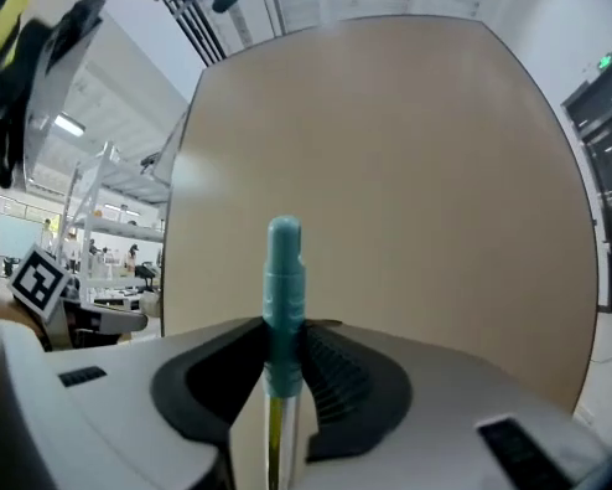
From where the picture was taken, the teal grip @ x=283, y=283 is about ten centimetres away.
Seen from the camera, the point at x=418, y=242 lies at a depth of twenty-four centimetres.
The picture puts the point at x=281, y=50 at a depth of thirty-three centimetres.
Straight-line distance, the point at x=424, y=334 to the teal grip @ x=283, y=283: twenty-five centimetres.
